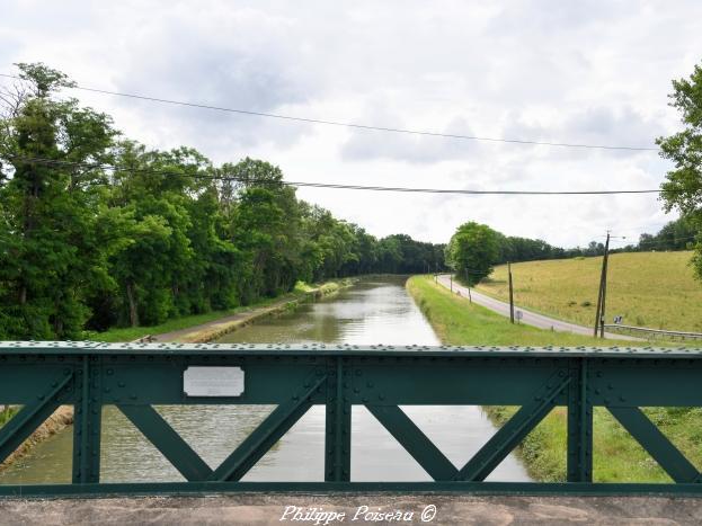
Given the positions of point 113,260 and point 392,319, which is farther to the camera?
point 392,319

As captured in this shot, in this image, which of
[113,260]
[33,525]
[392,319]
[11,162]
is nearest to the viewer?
[33,525]

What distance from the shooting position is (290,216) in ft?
219

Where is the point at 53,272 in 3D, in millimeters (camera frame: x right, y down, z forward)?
(-10912, 332, 24591)

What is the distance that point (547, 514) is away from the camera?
14.9 ft

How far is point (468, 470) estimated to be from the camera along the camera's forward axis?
191 inches

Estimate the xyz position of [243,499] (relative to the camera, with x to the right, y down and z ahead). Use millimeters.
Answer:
(-751, 1661, 4688)

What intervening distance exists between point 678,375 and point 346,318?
1989 inches

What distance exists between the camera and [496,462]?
4727mm

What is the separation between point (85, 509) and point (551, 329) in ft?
122

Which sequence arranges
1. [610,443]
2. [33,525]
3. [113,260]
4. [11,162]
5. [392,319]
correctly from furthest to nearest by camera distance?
[392,319] > [113,260] > [11,162] > [610,443] > [33,525]

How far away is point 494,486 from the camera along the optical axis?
4856 mm

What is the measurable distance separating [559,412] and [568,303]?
49103 mm

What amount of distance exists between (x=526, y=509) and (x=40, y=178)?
23.9m

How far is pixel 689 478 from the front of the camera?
482 cm

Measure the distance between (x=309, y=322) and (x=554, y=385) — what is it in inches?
1807

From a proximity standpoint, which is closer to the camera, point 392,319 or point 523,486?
point 523,486

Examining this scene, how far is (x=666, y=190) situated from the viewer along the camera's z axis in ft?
92.7

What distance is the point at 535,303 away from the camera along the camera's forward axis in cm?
6580

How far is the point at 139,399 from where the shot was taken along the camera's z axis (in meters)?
4.72

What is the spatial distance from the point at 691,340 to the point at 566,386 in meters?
34.2

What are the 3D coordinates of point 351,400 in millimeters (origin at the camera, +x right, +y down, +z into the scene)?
(0, 979, 4746)
